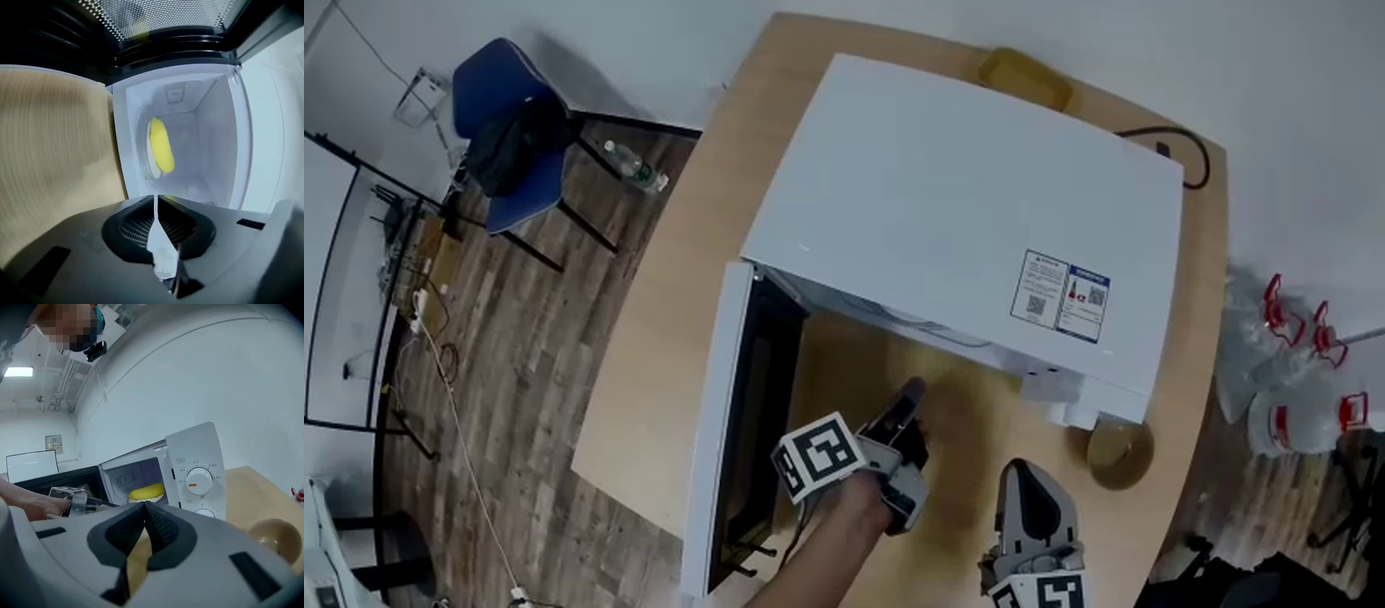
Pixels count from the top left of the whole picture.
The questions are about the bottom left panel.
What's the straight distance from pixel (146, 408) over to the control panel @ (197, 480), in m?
0.833 m
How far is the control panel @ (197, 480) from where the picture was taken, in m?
0.115 m
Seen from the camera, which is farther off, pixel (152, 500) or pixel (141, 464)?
Pixel (141, 464)
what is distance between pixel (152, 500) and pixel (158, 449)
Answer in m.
0.206 m
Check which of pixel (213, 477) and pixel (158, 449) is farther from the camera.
Pixel (158, 449)
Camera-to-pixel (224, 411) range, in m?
0.479 m
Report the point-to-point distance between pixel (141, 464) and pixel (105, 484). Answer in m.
0.249 m
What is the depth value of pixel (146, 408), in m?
0.789 m
